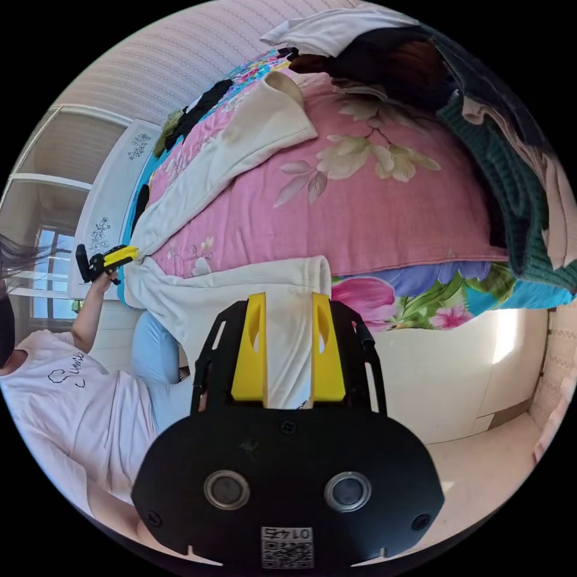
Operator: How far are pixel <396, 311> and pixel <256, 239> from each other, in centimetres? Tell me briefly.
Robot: In the real scene, pixel <396, 311> and pixel <256, 239> are separated by 20.4 cm, point to point.
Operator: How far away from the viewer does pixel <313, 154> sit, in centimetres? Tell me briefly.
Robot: The z-distance from the camera to pixel <313, 154> is 18.9 cm.
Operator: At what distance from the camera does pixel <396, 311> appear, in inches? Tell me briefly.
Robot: Pixel <396, 311> sits 7.0 in from the camera.
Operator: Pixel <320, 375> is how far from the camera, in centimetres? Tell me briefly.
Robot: The depth of pixel <320, 375> is 6.6 cm.
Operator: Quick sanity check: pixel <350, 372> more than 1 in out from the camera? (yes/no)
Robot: yes
